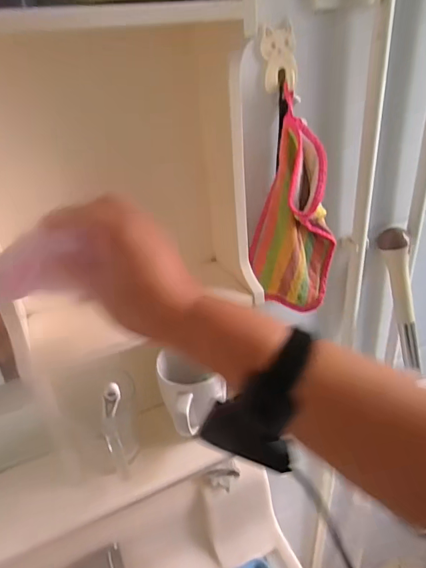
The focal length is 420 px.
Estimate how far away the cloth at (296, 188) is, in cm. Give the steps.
Opposite edges: (284, 84), (309, 311)
Real span ≈ 26.9 cm
Apparent span = √((309 - 284)² + (311 - 84)²) = 228 px
Depth = focal length × real span / apparent span = 420 × 26.9 / 228 = 49.6 cm
